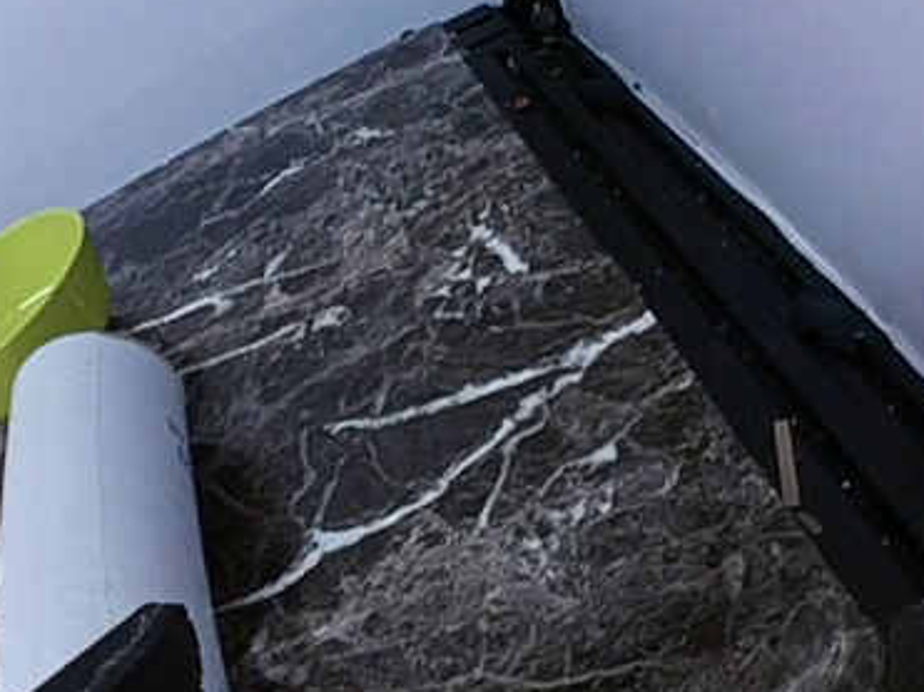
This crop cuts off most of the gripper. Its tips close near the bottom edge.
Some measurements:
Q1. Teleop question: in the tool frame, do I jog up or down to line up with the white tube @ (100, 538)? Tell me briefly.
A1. It's down in the gripper's frame.

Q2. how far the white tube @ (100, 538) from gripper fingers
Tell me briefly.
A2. About 157 millimetres.

